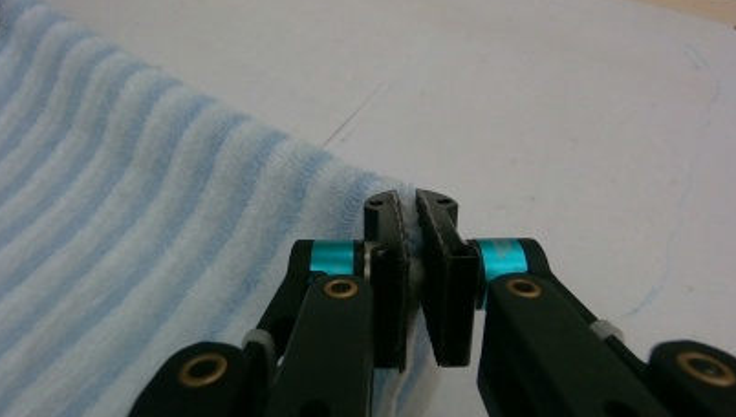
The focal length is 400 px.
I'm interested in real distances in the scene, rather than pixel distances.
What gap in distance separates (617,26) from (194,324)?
0.806 ft

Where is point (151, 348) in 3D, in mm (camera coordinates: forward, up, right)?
(107, -38, -59)

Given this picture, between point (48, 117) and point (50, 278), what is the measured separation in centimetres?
8.5

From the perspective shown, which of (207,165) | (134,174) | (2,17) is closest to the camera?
(207,165)

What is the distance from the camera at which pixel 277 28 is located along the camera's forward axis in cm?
22.5

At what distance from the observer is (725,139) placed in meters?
0.166

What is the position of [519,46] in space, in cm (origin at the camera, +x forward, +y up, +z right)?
(20.6, 8.4, 7.8)

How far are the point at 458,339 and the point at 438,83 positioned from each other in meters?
0.144

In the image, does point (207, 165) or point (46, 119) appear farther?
point (46, 119)

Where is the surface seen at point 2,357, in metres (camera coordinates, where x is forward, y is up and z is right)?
(0.128, -0.049, -0.119)

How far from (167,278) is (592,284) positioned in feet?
0.456

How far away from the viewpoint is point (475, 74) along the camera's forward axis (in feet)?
0.642

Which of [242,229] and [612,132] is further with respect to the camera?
[612,132]

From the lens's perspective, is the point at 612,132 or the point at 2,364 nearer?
the point at 2,364

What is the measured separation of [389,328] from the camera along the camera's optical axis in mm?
80

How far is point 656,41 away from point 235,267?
0.230 meters

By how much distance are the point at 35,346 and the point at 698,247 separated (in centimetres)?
22.7

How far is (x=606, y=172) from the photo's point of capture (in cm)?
15.9

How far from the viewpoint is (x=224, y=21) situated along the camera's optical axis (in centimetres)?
23.1

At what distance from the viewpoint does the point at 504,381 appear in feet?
0.217

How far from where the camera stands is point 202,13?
0.777 ft

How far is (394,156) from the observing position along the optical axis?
0.552ft

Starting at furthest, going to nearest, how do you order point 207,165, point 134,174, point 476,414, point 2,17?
point 2,17 → point 134,174 → point 207,165 → point 476,414
